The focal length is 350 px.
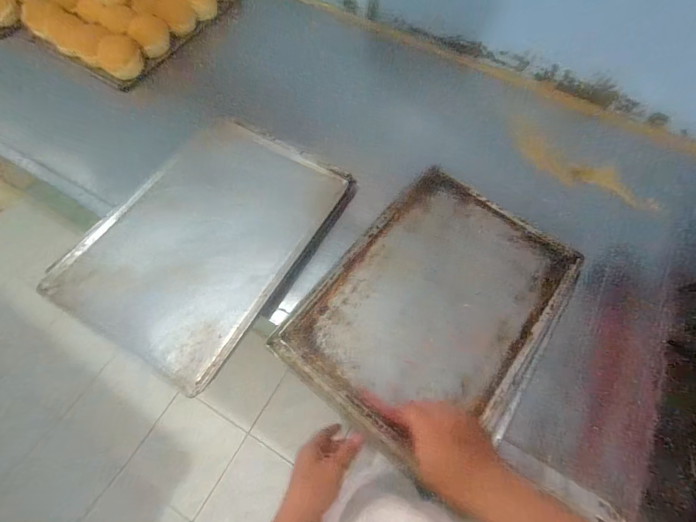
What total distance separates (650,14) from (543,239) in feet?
1.771

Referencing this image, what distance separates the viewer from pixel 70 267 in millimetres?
579

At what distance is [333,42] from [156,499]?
5.152 ft

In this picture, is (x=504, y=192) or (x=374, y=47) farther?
(x=374, y=47)

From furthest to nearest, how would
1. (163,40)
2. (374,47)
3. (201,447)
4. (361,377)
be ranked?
(201,447) → (374,47) → (163,40) → (361,377)

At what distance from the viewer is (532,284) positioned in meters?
0.604

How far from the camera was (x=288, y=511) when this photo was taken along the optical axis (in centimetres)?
41.5

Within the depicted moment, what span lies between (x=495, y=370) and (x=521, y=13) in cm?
82.4

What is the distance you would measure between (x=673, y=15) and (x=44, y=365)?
2.280 metres

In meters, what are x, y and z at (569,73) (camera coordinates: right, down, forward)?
(0.527, -0.446, 0.828)

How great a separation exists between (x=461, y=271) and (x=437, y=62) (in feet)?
2.095

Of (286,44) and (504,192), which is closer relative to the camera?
(504,192)

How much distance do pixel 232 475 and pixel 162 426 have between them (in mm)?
305

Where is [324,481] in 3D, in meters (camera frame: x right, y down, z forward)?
(-0.030, 0.279, 0.441)

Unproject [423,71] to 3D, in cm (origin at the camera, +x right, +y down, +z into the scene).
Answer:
(20.5, -51.7, 94.7)

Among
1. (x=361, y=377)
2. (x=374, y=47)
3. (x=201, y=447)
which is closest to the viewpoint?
(x=361, y=377)

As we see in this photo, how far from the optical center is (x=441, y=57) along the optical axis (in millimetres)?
926

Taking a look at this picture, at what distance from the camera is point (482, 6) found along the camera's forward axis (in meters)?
0.848

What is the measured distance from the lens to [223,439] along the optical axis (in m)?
1.255

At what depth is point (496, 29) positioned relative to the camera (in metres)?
0.856

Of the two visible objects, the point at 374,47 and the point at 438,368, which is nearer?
the point at 438,368

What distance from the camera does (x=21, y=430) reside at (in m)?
1.379

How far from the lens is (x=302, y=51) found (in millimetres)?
982
